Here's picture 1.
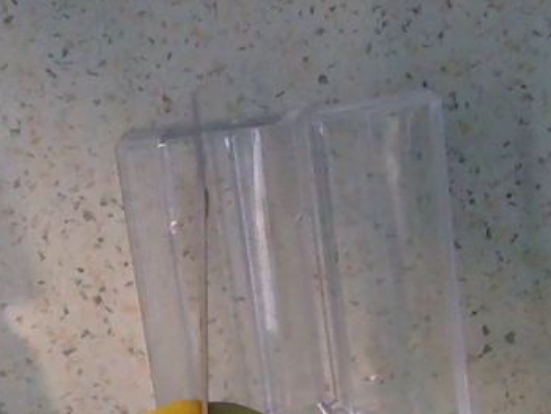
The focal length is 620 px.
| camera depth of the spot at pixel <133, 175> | 20.1 centimetres |
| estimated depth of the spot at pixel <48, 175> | 19.8 centimetres |
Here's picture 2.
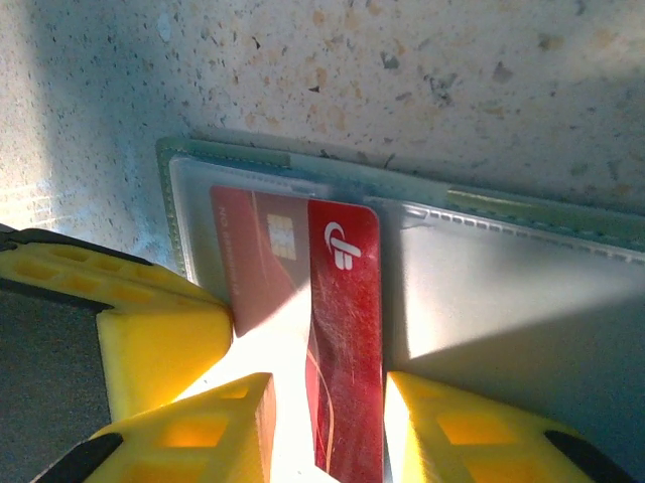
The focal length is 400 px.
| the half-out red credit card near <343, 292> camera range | 8.9 centimetres |
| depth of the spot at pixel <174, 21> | 11.4 centimetres |
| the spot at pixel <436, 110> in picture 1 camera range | 21.1 centimetres |
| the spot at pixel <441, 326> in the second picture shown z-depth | 7.9 centimetres |
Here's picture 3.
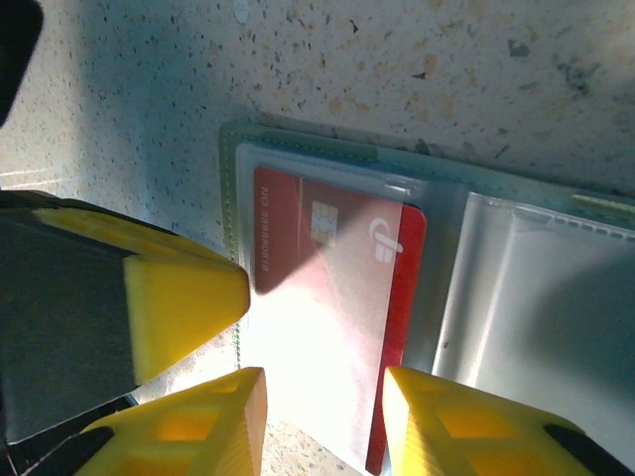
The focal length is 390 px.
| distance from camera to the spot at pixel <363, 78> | 9.4 centimetres |
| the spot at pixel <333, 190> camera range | 9.5 centimetres |
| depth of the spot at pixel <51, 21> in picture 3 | 21.5 centimetres |
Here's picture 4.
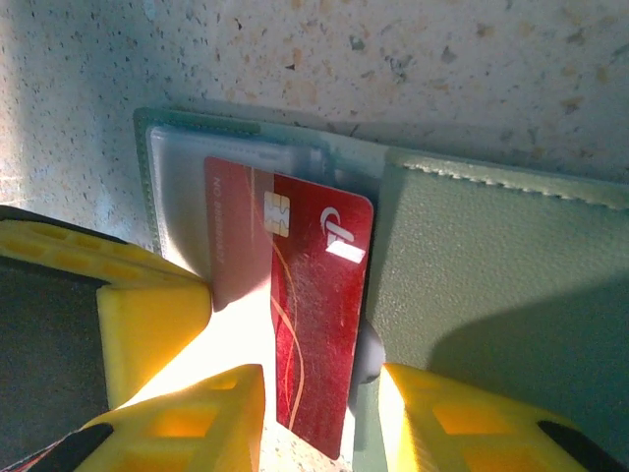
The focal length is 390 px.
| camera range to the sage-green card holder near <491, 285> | 7.7 centimetres |
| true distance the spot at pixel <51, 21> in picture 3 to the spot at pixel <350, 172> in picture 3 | 22.7 centimetres |
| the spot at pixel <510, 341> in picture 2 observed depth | 7.2 centimetres |
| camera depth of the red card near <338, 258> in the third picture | 10.0 centimetres |
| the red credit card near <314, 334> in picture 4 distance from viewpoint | 10.7 centimetres |
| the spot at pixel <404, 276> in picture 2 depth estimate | 8.0 centimetres |
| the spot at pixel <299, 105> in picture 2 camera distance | 9.3 centimetres |
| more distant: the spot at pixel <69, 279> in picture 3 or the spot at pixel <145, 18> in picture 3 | the spot at pixel <145, 18> in picture 3 |
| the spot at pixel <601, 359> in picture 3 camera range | 7.1 centimetres |
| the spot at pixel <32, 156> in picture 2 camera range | 26.3 centimetres |
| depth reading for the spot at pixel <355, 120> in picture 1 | 20.8 centimetres |
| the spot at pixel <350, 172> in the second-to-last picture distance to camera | 9.1 centimetres |
